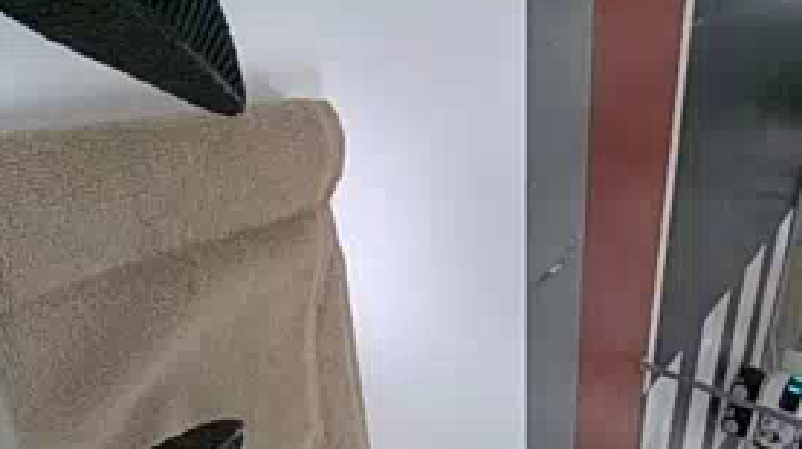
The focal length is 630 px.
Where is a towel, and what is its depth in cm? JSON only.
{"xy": [157, 262], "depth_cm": 29.9}
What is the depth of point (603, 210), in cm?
268.9
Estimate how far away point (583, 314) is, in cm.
281.7
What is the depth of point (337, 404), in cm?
43.5
